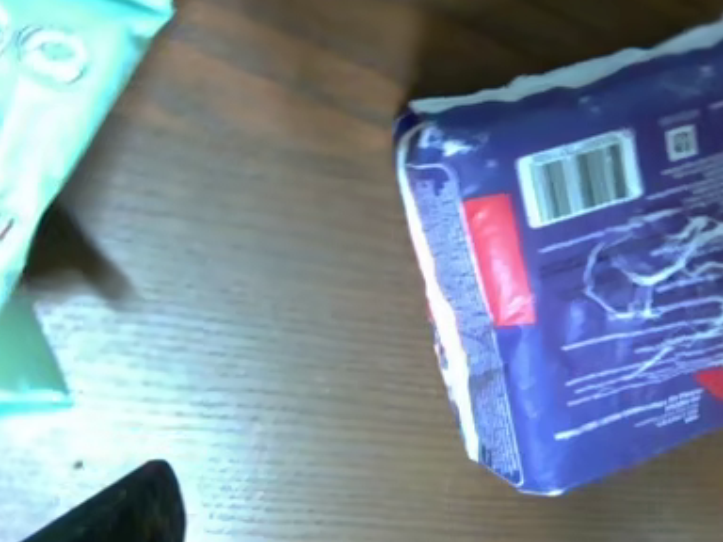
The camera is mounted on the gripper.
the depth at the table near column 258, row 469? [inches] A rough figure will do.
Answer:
That's 9in.
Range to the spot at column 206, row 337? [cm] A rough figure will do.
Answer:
Somewhere near 21cm.
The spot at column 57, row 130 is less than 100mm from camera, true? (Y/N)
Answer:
N
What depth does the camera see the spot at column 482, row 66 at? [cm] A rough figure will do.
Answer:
Approximately 19cm.
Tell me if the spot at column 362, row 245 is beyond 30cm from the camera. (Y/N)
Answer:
N
